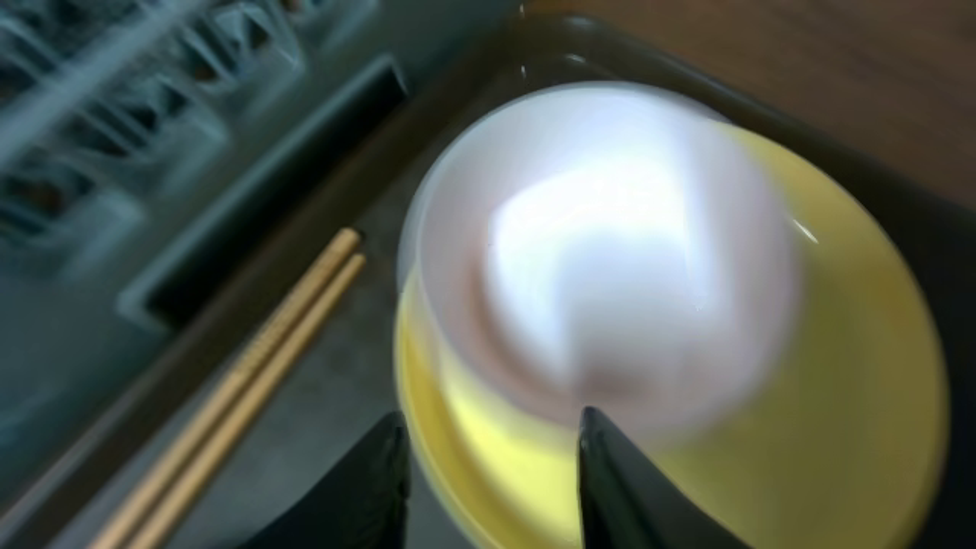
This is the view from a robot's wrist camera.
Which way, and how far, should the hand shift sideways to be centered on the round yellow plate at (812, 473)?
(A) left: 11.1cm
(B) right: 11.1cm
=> (B) right: 11.1cm
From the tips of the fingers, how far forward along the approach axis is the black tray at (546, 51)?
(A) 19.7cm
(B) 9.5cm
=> (A) 19.7cm
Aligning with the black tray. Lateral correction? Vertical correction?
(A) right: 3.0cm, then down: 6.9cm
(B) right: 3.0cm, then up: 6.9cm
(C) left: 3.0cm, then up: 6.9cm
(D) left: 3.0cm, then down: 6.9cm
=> (B) right: 3.0cm, then up: 6.9cm
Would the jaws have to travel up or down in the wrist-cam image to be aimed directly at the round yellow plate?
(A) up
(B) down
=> (B) down
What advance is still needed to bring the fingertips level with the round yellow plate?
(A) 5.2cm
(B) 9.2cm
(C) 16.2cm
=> (A) 5.2cm
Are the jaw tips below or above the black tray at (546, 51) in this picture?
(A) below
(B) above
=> (A) below
